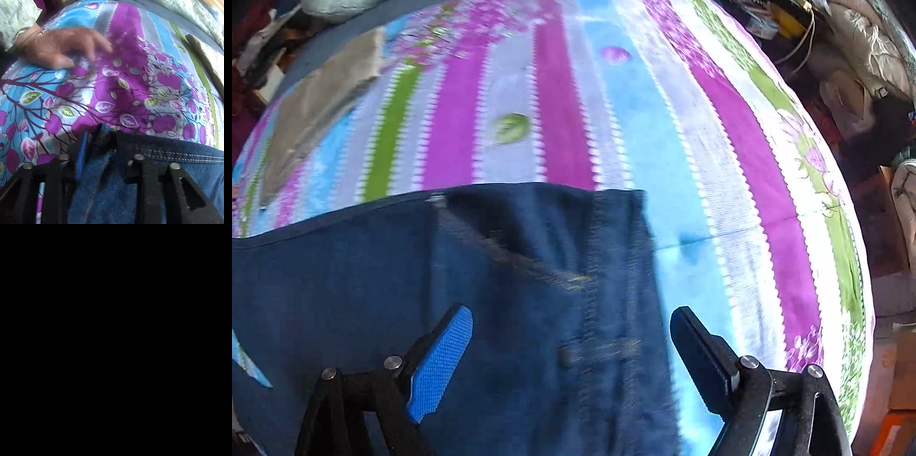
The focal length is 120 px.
Question: i need the depth for the spot at (53, 115)
Reply in plain English.
Answer: The spot at (53, 115) is at a depth of 102 millimetres.

Question: i need the depth for the spot at (113, 136)
Reply in plain English.
Answer: The spot at (113, 136) is at a depth of 104 millimetres.

Question: i need the depth for the spot at (30, 23)
Reply in plain English.
Answer: The spot at (30, 23) is at a depth of 99 millimetres.

Question: i need the depth for the spot at (52, 98)
Reply in plain English.
Answer: The spot at (52, 98) is at a depth of 110 millimetres.

Question: i need the depth for the spot at (173, 136)
Reply in plain English.
Answer: The spot at (173, 136) is at a depth of 112 millimetres.

Question: i need the depth for the spot at (17, 150)
Reply in plain English.
Answer: The spot at (17, 150) is at a depth of 80 millimetres.

